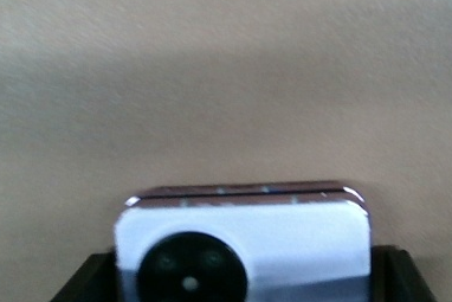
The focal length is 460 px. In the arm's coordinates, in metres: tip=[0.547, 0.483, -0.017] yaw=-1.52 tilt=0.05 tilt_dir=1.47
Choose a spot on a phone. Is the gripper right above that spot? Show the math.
Phone: pixel (245, 277)
Spot straight below the gripper: (250, 259)
Error right in the picture ≈ 0.003 m
Error up in the picture ≈ 0.014 m, ignoring height (the point only appears below the landing spot because of the viewpoint)
Picture right, in the arm's axes = (cos(yaw), sin(yaw)) = (cos(-1.52), sin(-1.52)) = (0.051, -0.999)
Picture up, in the arm's axes = (-sin(yaw), cos(yaw)) = (0.999, 0.051)
Move = error right * picture right + error up * picture up = 0.003 * (0.051, -0.999) + 0.014 * (0.999, 0.051) = (0.014, -0.002) m
Goal = tip + move = (0.547, 0.483) + (0.014, -0.002) = (0.561, 0.481) m
Distance to move = sqrt(0.014^2 + (-0.002)^2) = 0.014 m
Lined up (within 0.02 m)? 0.014 < 0.02, so yes
